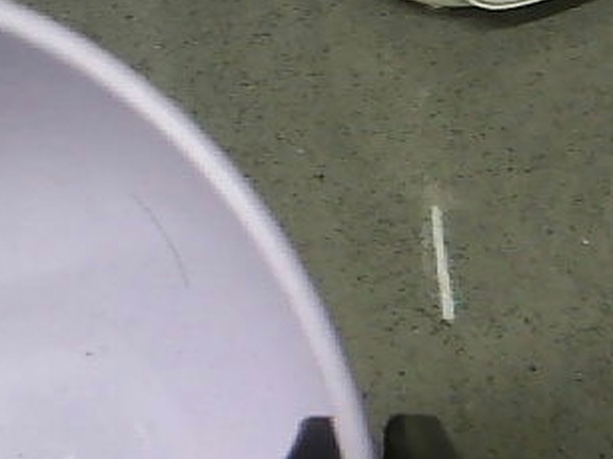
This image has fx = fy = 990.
[request] I want to know how far pixel (144, 66) is from the camera.
[A] 24.2 inches [B] 82.0 inches [C] 13.1 inches [D] 44.5 inches
[reply] [A] 24.2 inches
[request] What's the depth to pixel (314, 448)?
[A] 4.2 inches [B] 2.2 inches
[reply] [A] 4.2 inches
[request] How far does pixel (588, 74) lie from the point of view of this shot?
[A] 65.2 inches [B] 38.0 inches [C] 22.2 inches
[reply] [C] 22.2 inches
[request] What is the Euclidean distance between pixel (52, 384) and pixel (8, 450)? Answer in inches.
[reply] 0.5 inches
[request] Which one is less deep in the scene, pixel (8, 450) or pixel (102, 18)?
[A] pixel (102, 18) [B] pixel (8, 450)
[reply] [B] pixel (8, 450)
[request] Please report the distance between the lens and pixel (470, 358).
[A] 35.8 inches [B] 143.6 inches [C] 17.9 inches [D] 71.7 inches
[reply] [C] 17.9 inches
[request] Guess how far pixel (52, 384) is from the lens.
[A] 3.5 inches [B] 6.6 inches
[reply] [B] 6.6 inches
[request] So how far is pixel (144, 66) from pixel (588, 74)?
[A] 5.3 inches [B] 10.4 inches
[reply] [B] 10.4 inches
